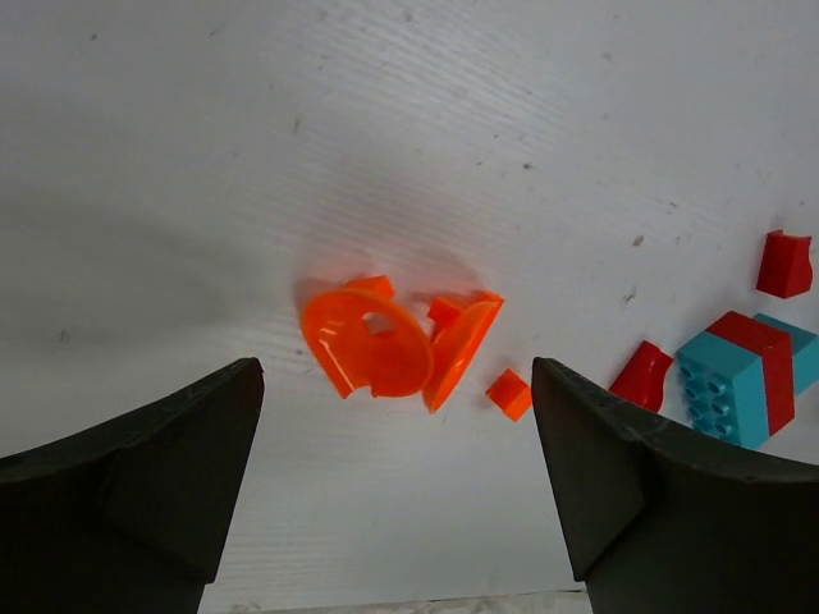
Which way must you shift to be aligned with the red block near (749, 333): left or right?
Right
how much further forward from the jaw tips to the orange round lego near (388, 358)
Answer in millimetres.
Around 18 millimetres
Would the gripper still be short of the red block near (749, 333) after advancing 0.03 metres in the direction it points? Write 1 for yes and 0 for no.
1
